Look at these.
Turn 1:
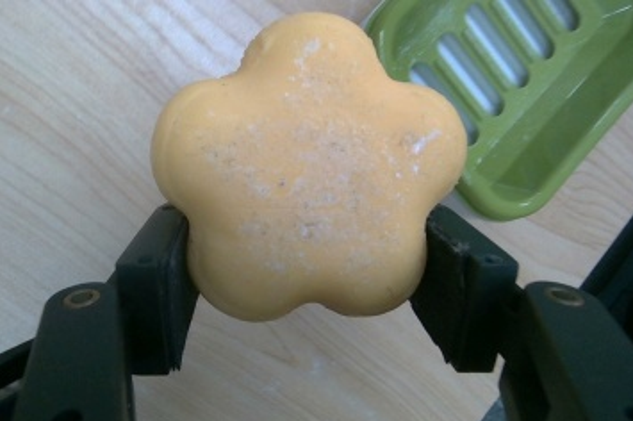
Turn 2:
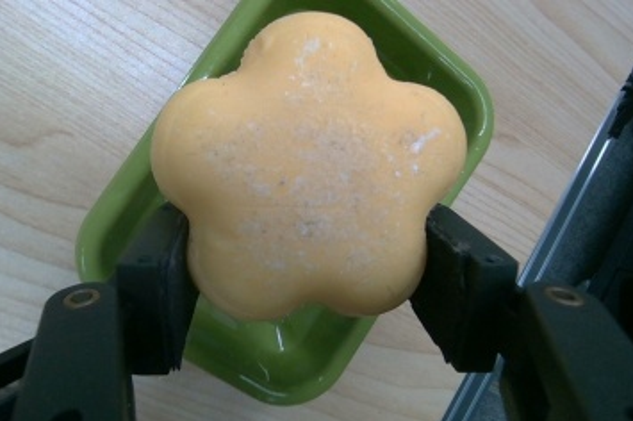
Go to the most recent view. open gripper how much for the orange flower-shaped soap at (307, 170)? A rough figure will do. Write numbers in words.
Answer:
Six centimetres.
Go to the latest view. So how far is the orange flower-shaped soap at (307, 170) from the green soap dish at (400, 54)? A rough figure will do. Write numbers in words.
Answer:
Eight centimetres.
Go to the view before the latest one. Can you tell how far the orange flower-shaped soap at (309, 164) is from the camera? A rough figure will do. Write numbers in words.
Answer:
Seven centimetres.
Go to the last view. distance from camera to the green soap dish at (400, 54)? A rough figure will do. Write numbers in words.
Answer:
Thirteen centimetres.
